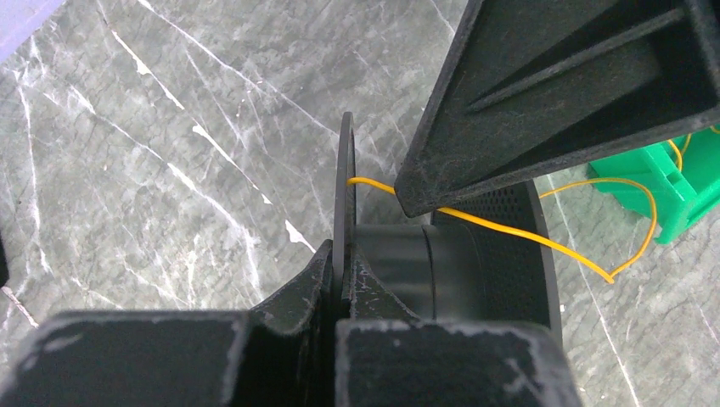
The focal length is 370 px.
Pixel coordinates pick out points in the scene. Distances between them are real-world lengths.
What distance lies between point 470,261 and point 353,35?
216mm

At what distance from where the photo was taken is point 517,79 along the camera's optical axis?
9.6 centimetres

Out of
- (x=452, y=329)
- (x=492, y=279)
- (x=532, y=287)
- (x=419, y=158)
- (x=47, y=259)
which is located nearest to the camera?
(x=452, y=329)

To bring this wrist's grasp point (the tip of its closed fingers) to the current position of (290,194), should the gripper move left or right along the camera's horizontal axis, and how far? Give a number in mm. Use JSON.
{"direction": "left", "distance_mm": 51}

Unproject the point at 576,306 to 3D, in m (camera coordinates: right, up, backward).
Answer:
(0.178, -0.083, -0.299)

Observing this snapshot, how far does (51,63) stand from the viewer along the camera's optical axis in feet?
1.037

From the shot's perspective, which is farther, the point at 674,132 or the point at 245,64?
the point at 245,64

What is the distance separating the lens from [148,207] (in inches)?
12.32

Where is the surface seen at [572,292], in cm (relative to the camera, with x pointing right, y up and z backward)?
(17.5, -7.1, -29.9)

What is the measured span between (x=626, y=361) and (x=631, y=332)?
24 mm

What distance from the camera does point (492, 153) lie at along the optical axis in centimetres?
10.5

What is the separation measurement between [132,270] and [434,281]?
0.266 meters

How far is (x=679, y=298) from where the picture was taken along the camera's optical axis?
29.5cm

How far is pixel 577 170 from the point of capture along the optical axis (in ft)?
0.979

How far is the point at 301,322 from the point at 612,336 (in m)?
0.327

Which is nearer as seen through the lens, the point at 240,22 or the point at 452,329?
the point at 452,329

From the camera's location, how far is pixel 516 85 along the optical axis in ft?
0.313

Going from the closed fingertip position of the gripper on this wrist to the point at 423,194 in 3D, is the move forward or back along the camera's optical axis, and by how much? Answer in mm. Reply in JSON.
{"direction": "back", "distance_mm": 34}

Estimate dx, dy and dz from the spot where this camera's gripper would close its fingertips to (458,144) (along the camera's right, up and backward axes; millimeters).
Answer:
(35, 35, 42)

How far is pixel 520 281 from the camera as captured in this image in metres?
0.168

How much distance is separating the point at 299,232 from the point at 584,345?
0.253m

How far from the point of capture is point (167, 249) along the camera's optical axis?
31.2 cm

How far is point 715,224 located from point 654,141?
0.307 m

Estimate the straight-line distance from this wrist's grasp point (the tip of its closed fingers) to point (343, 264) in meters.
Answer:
0.033

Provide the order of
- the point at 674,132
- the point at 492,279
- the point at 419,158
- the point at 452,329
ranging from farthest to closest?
the point at 492,279, the point at 419,158, the point at 674,132, the point at 452,329

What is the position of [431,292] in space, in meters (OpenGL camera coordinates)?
(0.037, -0.044, -0.185)

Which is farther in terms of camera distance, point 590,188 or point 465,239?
point 590,188
